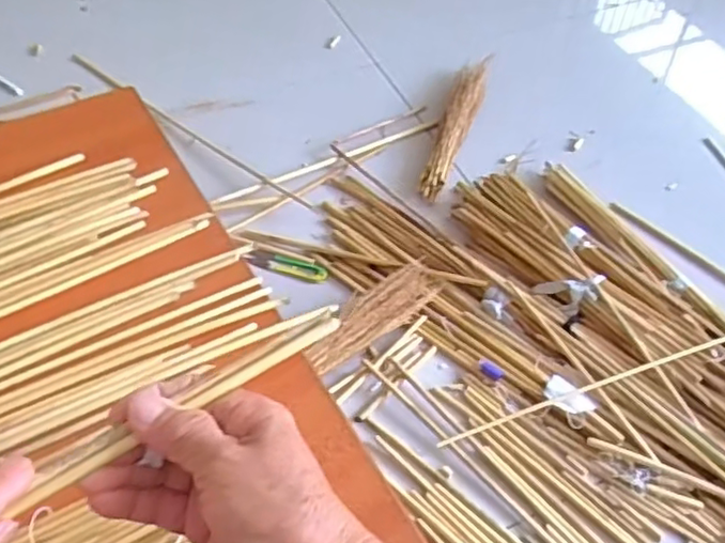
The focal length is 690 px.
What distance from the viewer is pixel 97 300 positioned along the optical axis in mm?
629

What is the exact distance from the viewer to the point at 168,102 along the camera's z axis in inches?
46.08

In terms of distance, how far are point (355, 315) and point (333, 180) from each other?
28.1cm

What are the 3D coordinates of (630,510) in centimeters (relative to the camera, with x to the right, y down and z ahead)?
(30.3, 27.0, 78.0)

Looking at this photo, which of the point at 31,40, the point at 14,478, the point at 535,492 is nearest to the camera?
the point at 14,478

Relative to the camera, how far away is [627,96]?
1202 millimetres

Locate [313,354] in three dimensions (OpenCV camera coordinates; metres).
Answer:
(-0.059, 0.100, 0.831)

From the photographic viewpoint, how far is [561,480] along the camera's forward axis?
0.796 meters

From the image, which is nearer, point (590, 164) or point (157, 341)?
point (157, 341)

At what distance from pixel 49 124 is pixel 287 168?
1.219 ft

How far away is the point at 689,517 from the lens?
77.9 cm

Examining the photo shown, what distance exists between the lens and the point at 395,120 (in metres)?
1.151

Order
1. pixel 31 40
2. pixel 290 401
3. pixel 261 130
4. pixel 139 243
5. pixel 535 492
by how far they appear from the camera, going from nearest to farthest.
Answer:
1. pixel 290 401
2. pixel 139 243
3. pixel 535 492
4. pixel 261 130
5. pixel 31 40

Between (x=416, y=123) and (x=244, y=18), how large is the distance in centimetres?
43.0

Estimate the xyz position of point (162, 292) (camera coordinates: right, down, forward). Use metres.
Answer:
(-0.182, 0.019, 0.627)

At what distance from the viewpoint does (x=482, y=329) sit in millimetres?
895

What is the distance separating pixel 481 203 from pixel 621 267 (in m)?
0.219

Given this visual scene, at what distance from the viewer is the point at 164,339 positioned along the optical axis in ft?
1.989

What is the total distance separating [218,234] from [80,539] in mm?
307

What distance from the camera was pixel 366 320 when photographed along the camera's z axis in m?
0.859

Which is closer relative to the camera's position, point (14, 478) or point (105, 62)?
point (14, 478)

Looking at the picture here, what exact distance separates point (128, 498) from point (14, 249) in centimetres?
40.9

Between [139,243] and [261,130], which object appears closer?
[139,243]
